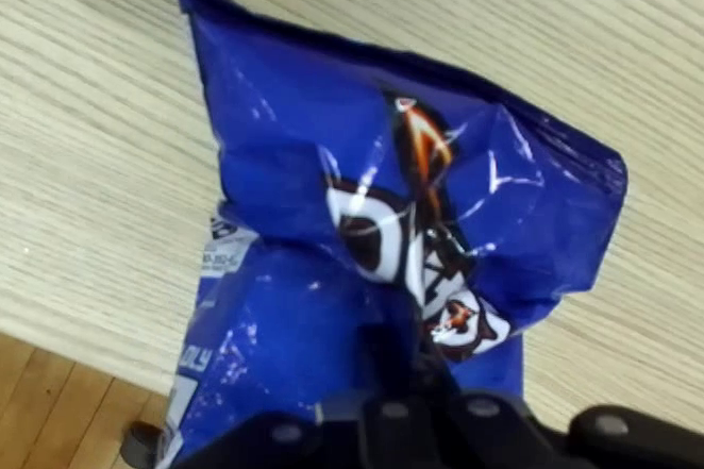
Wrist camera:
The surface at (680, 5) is 0 cm above the tabletop.
